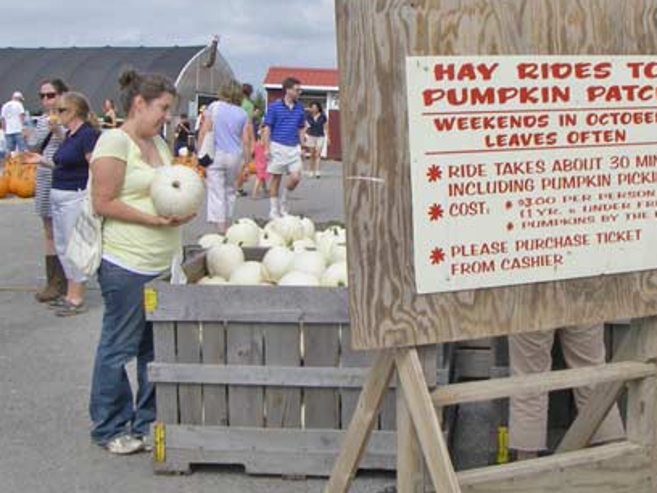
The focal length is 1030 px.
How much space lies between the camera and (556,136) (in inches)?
137

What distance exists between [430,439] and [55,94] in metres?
7.13

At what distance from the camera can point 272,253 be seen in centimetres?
613

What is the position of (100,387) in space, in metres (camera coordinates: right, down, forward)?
(-1.20, 0.74, 5.49)

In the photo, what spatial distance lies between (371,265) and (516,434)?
1.87 metres

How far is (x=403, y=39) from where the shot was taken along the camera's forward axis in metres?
3.21

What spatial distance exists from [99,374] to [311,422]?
1.19 meters

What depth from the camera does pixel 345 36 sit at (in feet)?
10.4

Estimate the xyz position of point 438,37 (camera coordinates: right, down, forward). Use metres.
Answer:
(0.35, -0.66, 3.26)

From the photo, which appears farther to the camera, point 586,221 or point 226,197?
point 226,197

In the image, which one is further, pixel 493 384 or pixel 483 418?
pixel 483 418

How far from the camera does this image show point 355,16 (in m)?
3.18

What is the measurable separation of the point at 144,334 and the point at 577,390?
2236 millimetres

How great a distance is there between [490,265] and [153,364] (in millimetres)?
2253

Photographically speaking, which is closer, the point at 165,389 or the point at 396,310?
the point at 396,310

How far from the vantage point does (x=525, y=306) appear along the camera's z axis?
3.49 m

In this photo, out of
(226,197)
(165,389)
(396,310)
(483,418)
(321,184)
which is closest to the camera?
(396,310)

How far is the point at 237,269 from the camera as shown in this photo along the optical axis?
596cm

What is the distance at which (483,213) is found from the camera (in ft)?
11.1

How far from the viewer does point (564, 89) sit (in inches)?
137

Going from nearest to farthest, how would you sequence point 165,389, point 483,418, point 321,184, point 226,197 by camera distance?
point 165,389, point 483,418, point 226,197, point 321,184

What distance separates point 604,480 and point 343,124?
5.46 ft

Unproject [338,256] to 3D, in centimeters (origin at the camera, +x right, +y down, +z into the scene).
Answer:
(6, 6, 624)
